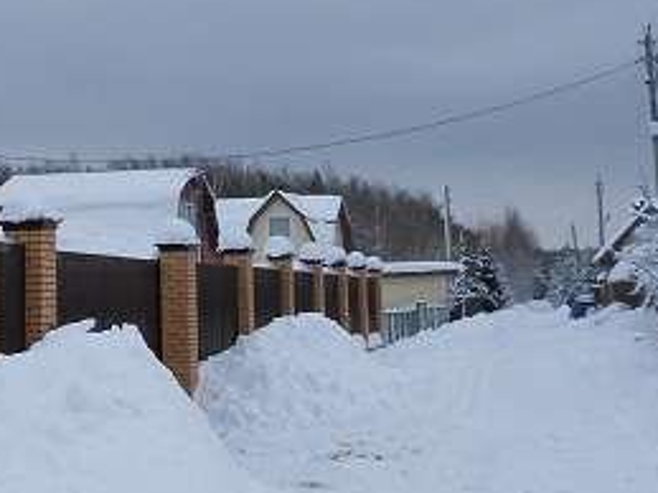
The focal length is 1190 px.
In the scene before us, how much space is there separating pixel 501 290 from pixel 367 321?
43.8 meters

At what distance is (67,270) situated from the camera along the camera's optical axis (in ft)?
39.4

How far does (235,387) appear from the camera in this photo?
15997 millimetres

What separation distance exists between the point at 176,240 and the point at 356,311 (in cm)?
1778

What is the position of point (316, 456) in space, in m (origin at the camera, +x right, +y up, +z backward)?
(-0.17, -2.17, -12.86)

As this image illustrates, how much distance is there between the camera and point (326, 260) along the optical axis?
27.7 m

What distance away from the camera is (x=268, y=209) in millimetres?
66984

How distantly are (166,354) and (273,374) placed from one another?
5.64 feet

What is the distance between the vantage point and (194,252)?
1575 centimetres

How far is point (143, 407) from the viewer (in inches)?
334

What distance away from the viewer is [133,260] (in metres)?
14.7

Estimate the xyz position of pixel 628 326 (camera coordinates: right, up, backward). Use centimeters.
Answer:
(887, -230, -3811)

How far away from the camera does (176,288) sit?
15.4 meters

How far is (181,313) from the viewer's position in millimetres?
15320

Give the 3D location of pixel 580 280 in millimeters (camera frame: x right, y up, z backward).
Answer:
(14640, -1850, -74193)
